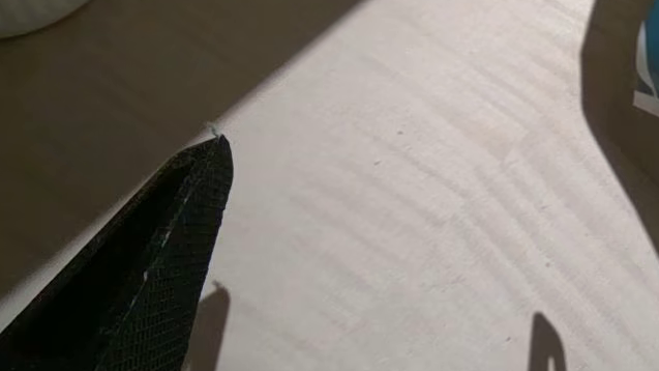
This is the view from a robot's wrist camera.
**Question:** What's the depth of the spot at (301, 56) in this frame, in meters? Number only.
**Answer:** 0.229

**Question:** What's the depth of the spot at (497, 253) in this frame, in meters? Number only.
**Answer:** 0.205

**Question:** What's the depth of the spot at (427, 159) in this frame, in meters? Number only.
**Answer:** 0.216

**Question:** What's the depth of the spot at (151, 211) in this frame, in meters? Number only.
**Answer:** 0.100

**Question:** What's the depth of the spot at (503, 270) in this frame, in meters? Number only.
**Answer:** 0.203

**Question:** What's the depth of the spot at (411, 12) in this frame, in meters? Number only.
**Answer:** 0.238

